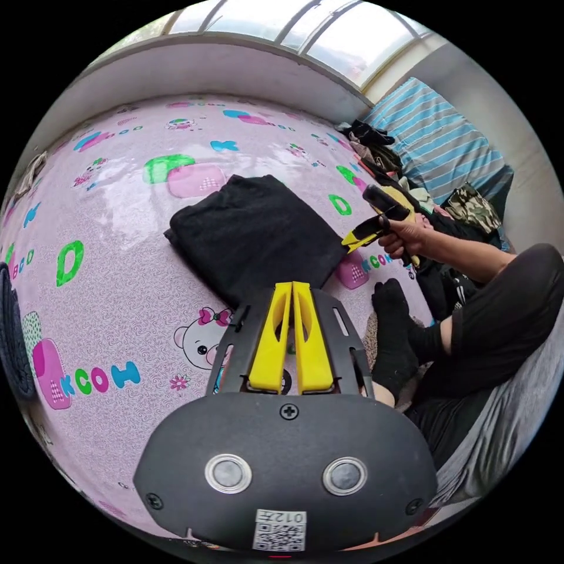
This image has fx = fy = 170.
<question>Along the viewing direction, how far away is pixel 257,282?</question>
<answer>About 9.0 in from the camera.</answer>
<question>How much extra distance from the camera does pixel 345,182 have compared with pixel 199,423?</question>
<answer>It's 20.3 in deeper.</answer>
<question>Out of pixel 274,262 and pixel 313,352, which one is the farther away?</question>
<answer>Pixel 274,262 is more distant.</answer>
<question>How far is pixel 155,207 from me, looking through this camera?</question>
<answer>Roughly 9.3 in from the viewpoint.</answer>
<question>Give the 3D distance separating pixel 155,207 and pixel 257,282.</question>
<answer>Close to 9.9 in.</answer>
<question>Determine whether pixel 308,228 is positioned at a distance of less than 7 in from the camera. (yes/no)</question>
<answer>no</answer>
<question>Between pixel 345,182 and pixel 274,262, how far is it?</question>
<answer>21.6 in or so.</answer>
